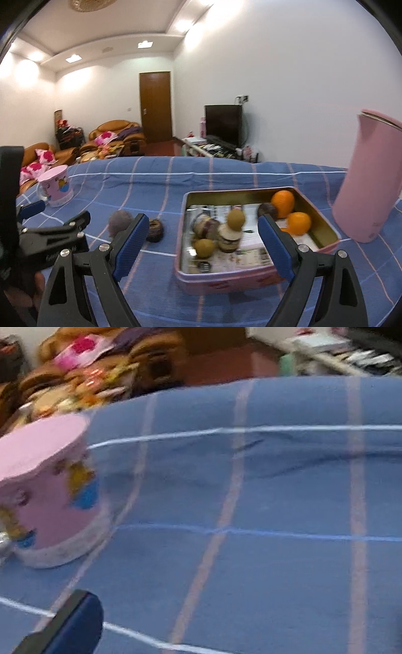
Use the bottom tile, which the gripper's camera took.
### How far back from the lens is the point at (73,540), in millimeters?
250 millimeters

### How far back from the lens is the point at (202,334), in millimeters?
4060 millimeters

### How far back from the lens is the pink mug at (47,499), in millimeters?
227 millimeters

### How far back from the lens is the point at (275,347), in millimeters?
3520 millimeters

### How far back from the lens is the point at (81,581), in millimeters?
234 millimeters

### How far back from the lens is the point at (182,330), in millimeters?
3989 millimeters

